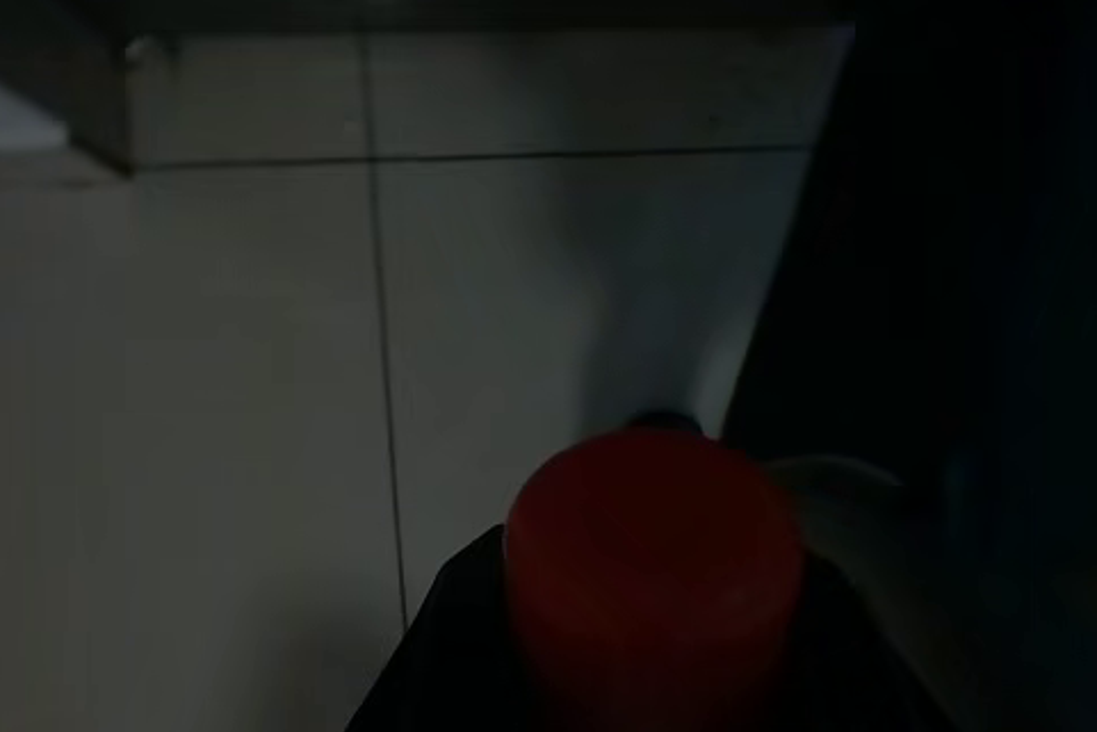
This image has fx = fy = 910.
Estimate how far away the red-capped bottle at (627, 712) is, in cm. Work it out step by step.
Physical size: about 2.0 cm
Edge pixels: (525, 712), (765, 712)
Size in the image = 765 - 525 = 240 px
Distance = focal length * physical size / size in the image = 910 * 2.0 / 240 = 7.6 cm
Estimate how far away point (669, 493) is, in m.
0.074
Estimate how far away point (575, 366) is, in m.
0.650
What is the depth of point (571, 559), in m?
0.070
